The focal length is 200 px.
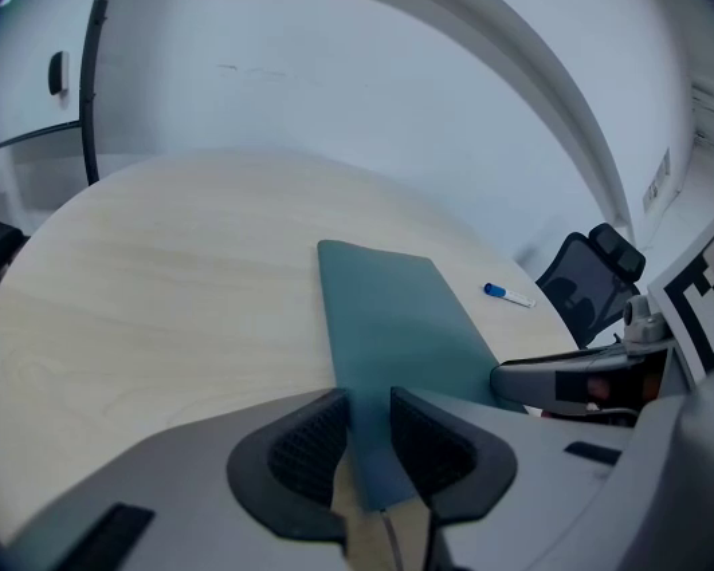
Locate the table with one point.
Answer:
(155, 298)

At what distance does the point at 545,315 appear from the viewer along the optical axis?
1.113ft

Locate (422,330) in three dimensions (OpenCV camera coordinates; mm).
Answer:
(57, 40, 171)

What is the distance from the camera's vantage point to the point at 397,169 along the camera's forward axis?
29.07 inches

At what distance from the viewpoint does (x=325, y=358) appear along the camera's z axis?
140 millimetres

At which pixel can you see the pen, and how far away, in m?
(507, 295), 0.301 m

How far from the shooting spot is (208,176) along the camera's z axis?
12.03 inches

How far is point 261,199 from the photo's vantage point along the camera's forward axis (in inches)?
11.40

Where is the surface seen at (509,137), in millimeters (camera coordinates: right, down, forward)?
(657, -663, 640)

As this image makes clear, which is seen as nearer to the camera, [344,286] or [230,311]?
[230,311]

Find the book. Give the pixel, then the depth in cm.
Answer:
(396, 325), 16.6 cm

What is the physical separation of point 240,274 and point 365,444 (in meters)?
0.167

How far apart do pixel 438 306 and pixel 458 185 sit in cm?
84.5

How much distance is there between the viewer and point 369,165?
0.721 m

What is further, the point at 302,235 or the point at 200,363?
the point at 302,235

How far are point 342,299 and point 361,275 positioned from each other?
0.041 m

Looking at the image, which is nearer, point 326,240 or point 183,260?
point 183,260

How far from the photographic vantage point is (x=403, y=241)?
32.8cm

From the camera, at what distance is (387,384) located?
0.131 meters

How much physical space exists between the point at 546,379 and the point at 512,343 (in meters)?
0.156
